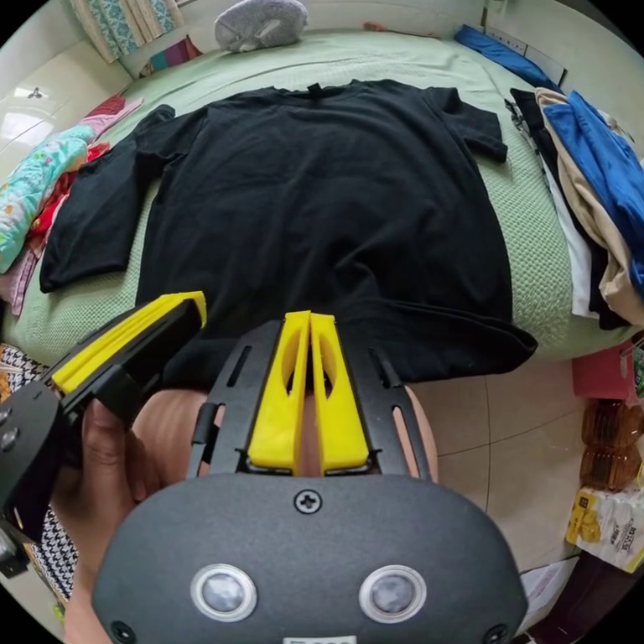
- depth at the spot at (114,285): 27.4 centimeters.
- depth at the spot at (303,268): 22.5 centimeters.
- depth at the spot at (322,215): 24.2 centimeters.
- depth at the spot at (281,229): 24.3 centimeters.
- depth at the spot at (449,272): 21.2 centimeters.
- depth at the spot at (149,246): 26.8 centimeters.
